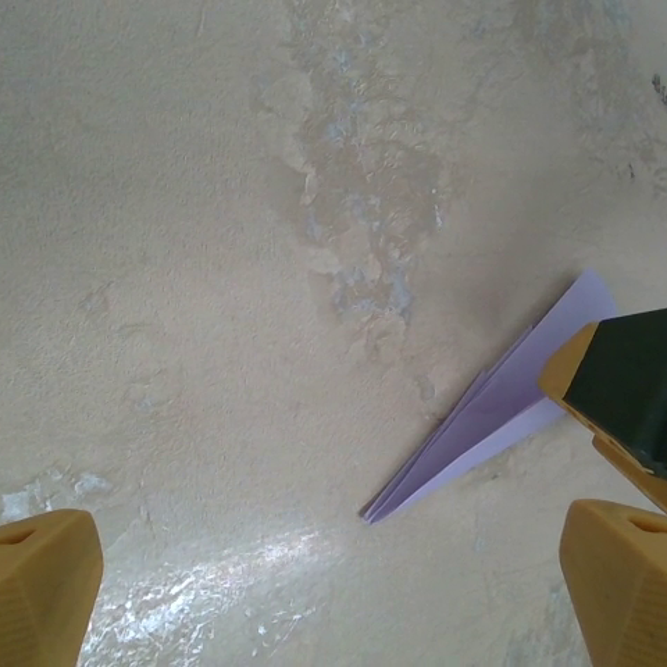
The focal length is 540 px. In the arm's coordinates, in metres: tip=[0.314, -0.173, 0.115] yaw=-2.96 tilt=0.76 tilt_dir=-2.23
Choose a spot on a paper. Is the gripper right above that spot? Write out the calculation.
Paper: pixel (503, 409)
Where the gripper would land: (147, 441)
Gap right in the picture ≈ 0.178 m
Gap up in the picture ≈ 0.000 m
Picture right, in the arm's axes = (cos(yaw), sin(yaw)) = (cos(-2.96), sin(-2.96)) = (-0.984, -0.181)
Picture up, in the arm's axes = (-sin(yaw), cos(yaw)) = (0.181, -0.984)
Move = gap right * picture right + gap up * picture up = 0.178 * (-0.984, -0.181) + 0.000 * (0.181, -0.984) = (-0.175, -0.032) m
Target = tip + move = (0.314, -0.173) + (-0.175, -0.032) = (0.139, -0.205) m
Length of the move = sqrt((-0.175)^2 + (-0.032)^2) = 0.178 m
Lined up (within 0.02 m)? 0.178 >= 0.02, so no
